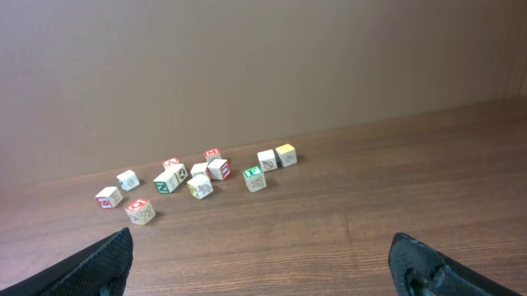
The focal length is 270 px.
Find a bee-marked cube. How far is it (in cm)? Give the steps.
Pixel: (140, 210)
Endpoints: (134, 202), (147, 222)
Apparent span = sqrt((147 - 134)^2 + (222 - 202)^2) = 24 px
Actual span ≈ 4.0 cm
Depth = focal length * actual span / apparent span = 270 * 4.0 / 24 = 45.0 cm
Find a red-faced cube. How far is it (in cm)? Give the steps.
Pixel: (218, 167)
Endpoints: (208, 169), (230, 169)
Apparent span = 230 - 208 = 22 px
Actual span ≈ 4.1 cm
Depth = focal length * actual span / apparent span = 270 * 4.1 / 22 = 50.3 cm
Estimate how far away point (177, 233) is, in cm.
40.2
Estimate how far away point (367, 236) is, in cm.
32.1
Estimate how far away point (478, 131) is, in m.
0.478
